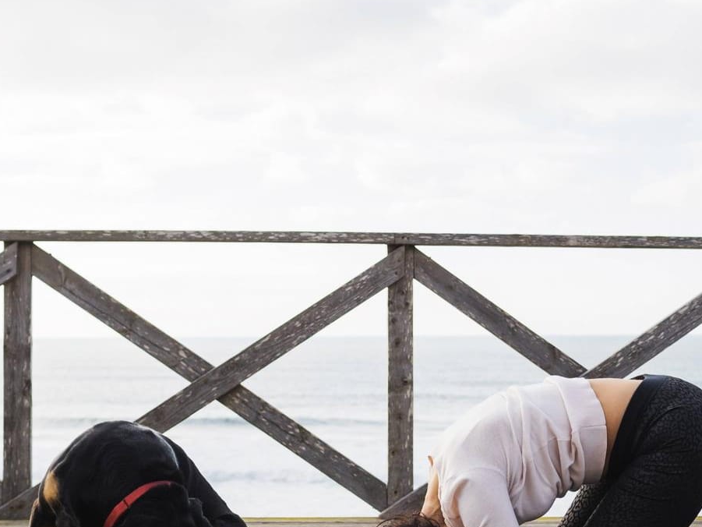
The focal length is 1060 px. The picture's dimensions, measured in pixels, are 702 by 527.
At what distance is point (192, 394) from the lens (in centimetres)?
440

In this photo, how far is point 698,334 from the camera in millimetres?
37266

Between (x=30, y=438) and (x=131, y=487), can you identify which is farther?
(x=30, y=438)

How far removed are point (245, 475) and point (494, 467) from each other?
1231cm

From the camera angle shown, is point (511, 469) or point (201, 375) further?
point (201, 375)

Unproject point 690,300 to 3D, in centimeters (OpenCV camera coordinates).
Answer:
(144, 16, 437)

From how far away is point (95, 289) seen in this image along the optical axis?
4.53m

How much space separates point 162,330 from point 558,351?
1633 mm

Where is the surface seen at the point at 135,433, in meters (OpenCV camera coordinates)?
(-0.47, 0.38, 2.43)

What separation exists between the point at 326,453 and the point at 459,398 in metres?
18.2

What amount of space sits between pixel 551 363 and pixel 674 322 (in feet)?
1.80

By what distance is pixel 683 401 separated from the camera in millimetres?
2461

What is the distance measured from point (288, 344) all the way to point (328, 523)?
0.75 metres

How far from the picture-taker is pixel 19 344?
15.0ft

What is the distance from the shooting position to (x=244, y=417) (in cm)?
434

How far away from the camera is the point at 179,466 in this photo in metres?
2.51

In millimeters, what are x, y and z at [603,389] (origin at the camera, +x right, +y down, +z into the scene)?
(615, 307, 2536)

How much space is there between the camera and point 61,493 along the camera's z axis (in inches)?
92.5

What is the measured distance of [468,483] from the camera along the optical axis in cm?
223

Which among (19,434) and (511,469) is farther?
(19,434)

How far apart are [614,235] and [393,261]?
925 mm
